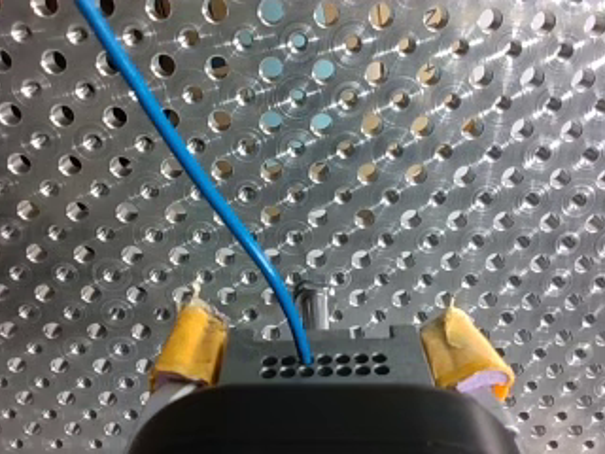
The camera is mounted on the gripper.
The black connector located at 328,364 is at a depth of 0.107 m.
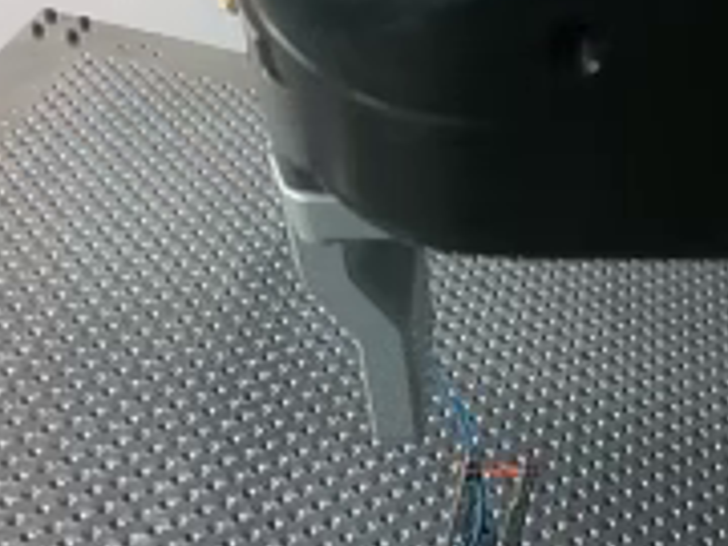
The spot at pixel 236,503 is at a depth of 0.705 m.
